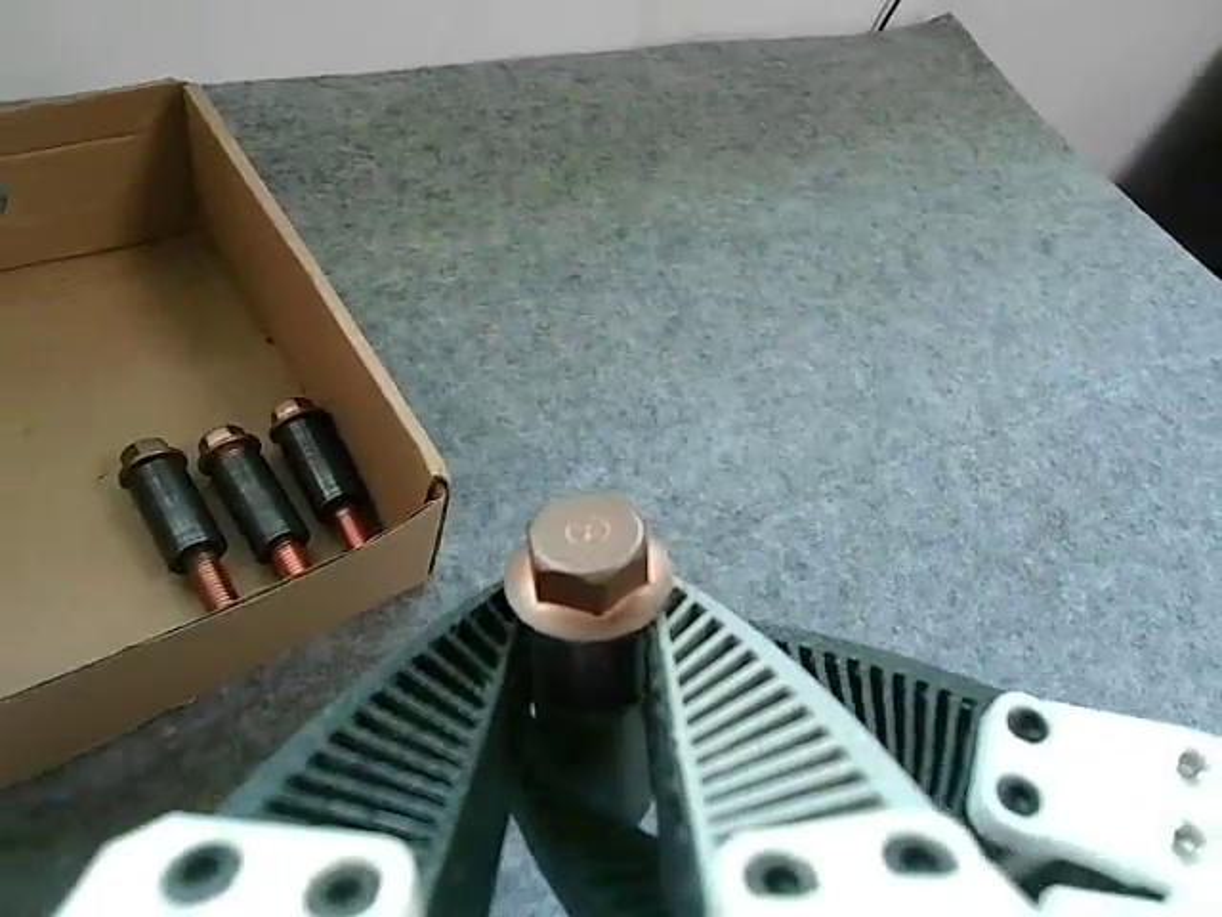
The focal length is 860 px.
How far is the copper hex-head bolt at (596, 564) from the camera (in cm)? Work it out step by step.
True size ≈ 2.0 cm
Edge pixels: (523, 618), (647, 528)
Size in pixels = √((647 - 523)² + (618 - 528)²) = 153 px
Distance = focal length · true size / size in pixels = 860 · 2.0 / 153 = 11.2 cm
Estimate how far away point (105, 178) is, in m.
0.296
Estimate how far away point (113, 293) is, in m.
0.314
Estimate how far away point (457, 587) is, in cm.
28.3
